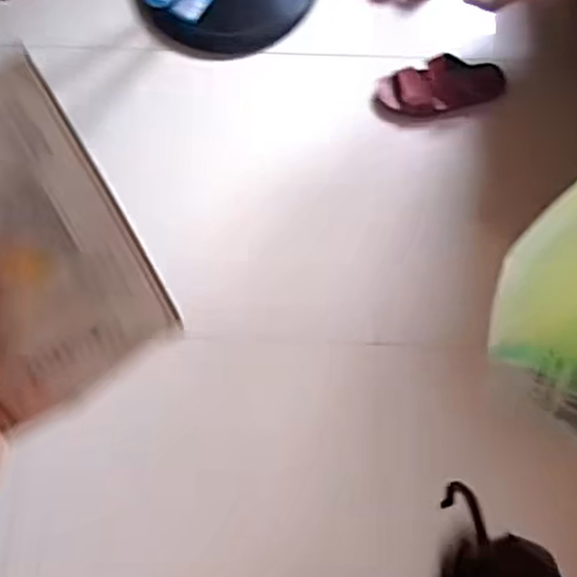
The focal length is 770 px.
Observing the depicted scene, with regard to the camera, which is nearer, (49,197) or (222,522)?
(49,197)

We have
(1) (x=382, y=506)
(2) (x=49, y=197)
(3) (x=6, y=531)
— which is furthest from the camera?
(1) (x=382, y=506)

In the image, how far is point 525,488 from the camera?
1.340 m

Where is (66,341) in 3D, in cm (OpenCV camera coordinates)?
(-10.9, 2.5, 38.8)

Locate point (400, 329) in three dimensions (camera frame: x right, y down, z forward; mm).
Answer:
(210, 75, 1445)

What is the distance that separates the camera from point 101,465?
1.391 m

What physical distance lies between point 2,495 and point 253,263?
1.913 ft

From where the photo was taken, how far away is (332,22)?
1.538 m

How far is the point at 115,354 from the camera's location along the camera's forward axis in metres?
0.392

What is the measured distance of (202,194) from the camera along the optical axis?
1496 millimetres

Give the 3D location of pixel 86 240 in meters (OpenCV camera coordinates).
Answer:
(-0.099, -0.024, 0.380)

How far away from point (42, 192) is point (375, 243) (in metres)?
1.126

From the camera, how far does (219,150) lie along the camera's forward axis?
4.931 ft

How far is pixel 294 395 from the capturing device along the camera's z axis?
58.01 inches

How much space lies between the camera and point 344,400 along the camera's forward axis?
4.802 feet

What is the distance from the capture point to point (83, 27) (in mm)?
1463

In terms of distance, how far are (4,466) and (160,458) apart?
26.8 centimetres

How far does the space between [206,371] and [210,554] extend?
1.048ft

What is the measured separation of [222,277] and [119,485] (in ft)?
1.358

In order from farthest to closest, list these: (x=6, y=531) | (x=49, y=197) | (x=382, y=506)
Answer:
1. (x=382, y=506)
2. (x=6, y=531)
3. (x=49, y=197)

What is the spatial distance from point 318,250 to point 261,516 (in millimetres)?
498

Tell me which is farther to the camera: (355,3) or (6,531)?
(355,3)
